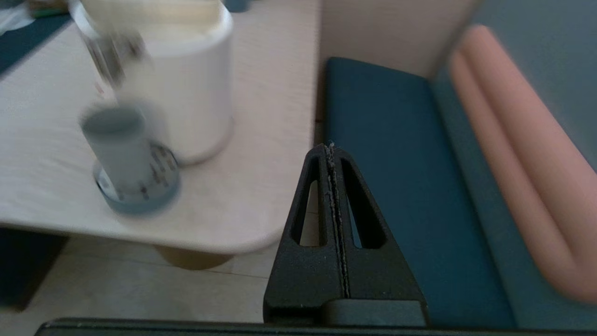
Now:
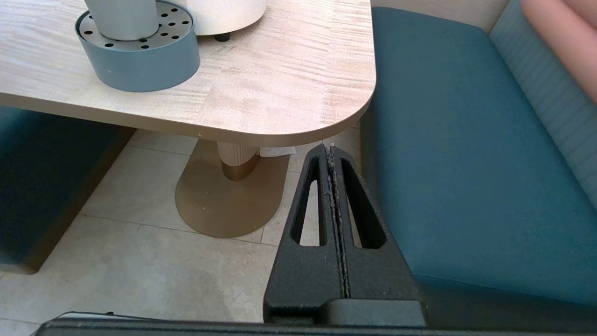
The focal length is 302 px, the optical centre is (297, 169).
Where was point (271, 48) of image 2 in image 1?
[235, 165]
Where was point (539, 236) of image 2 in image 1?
[443, 277]
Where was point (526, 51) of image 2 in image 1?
[454, 109]
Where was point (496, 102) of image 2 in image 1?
[426, 156]
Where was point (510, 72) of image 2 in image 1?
[442, 124]
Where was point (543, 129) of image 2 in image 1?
[460, 180]
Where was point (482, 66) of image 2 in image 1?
[418, 120]
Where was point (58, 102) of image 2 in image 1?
[82, 231]
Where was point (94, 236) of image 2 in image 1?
[78, 273]
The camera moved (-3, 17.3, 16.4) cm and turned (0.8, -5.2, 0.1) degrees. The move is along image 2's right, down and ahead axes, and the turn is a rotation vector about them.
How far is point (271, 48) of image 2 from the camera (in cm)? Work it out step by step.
Same point in image 1: (235, 165)
Lens distortion: small
With the camera's turn undone = (235, 165) rotated by (-0.8, 5.2, -0.1) degrees = (263, 169)
Parallax in y = 169 - 48 = 121 px
Pixels from centre = 169 - 169 = 0 px
Depth = (focal length * move down - pixels from centre * move ahead) / parallax = (302 * 17.3 - 0 * 16.4) / 121 = (5224.6 - 0) / 121 = 5224.6 / 121 = 43.2 cm
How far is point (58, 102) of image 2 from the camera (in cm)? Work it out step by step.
Same point in image 1: (82, 231)
Lens distortion: small
With the camera's turn undone = (82, 231) rotated by (-0.8, 5.2, -0.1) degrees = (120, 232)
Parallax in y = 232 - 102 = 130 px
Pixels from centre = 232 - 169 = 63 px
Depth = (focal length * move down - pixels from centre * move ahead) / parallax = (302 * 17.3 - 63 * 16.4) / 130 = (5224.6 - 1033.2) / 130 = 4191.4 / 130 = 32.2 cm
